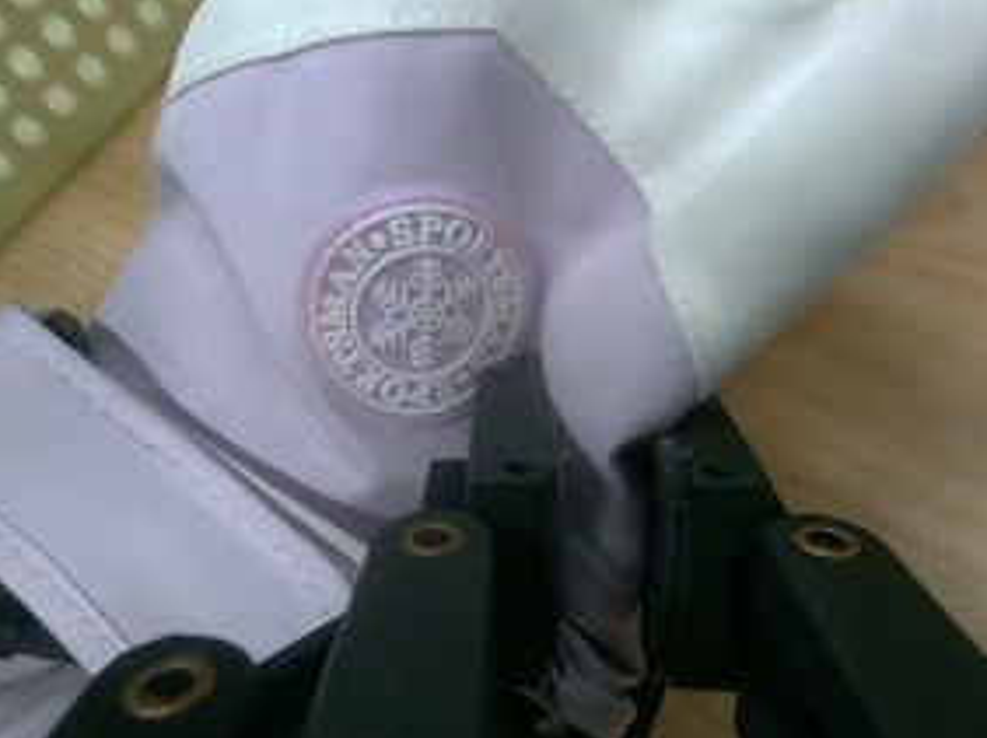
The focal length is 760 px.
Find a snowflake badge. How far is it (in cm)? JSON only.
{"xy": [414, 288], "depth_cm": 8.4}
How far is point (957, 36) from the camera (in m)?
0.079
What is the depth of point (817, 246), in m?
0.081
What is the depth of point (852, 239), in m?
0.082
